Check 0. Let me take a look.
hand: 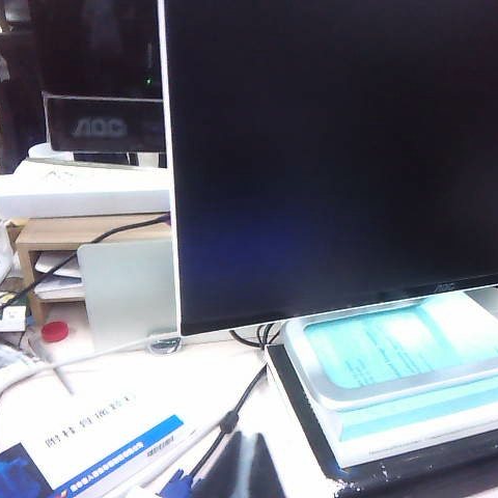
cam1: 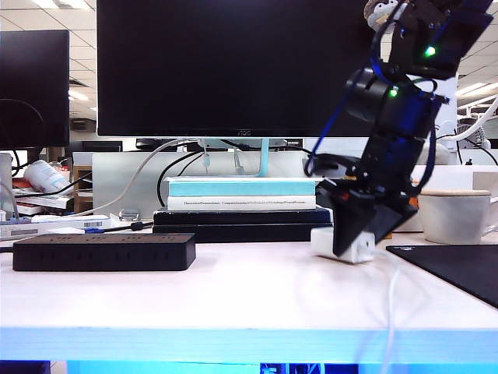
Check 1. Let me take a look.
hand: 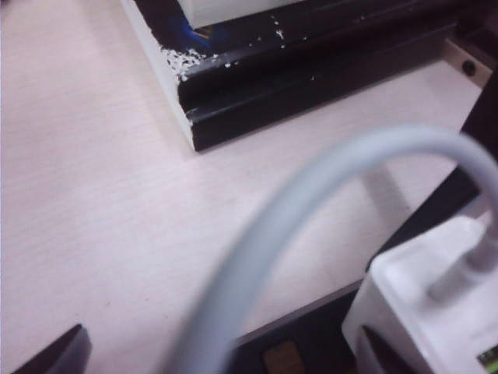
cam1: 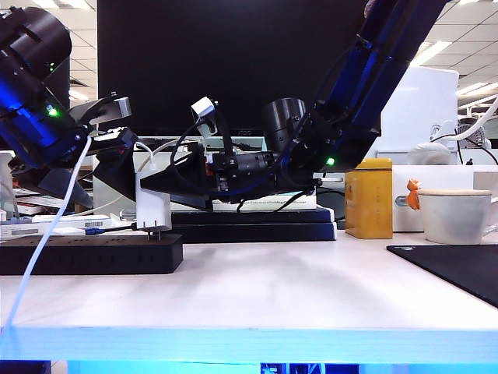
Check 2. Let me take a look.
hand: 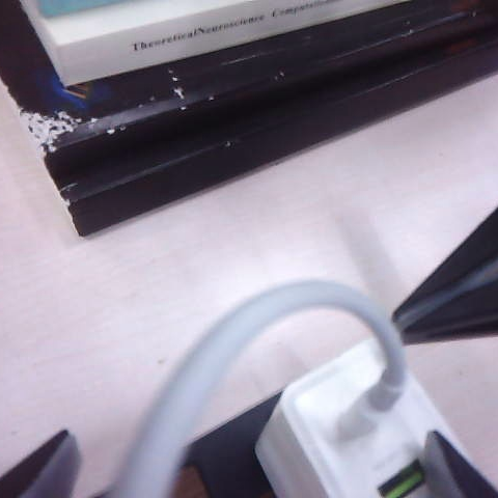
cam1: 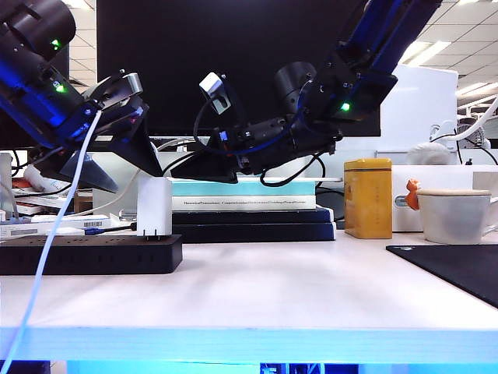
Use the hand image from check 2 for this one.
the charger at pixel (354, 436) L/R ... Right.
